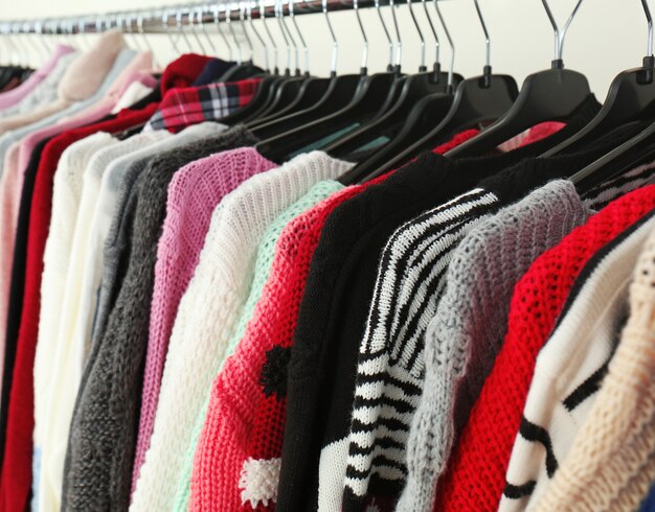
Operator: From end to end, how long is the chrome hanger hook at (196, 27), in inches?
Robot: Approximately 4.0 inches.
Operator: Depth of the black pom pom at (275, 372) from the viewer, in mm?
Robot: Approximately 1241 millimeters.
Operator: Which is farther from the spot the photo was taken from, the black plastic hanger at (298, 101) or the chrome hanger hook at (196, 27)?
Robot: The chrome hanger hook.
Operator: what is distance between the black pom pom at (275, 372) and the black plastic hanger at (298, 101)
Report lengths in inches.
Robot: Approximately 22.6 inches.
